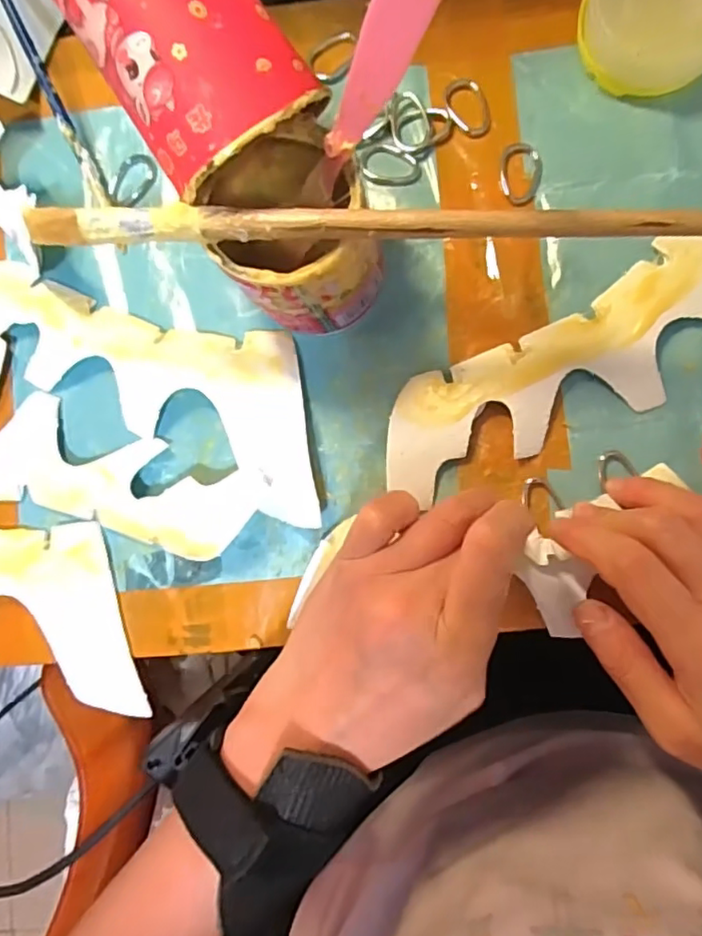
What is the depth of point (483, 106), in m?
0.283
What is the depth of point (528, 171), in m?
0.283
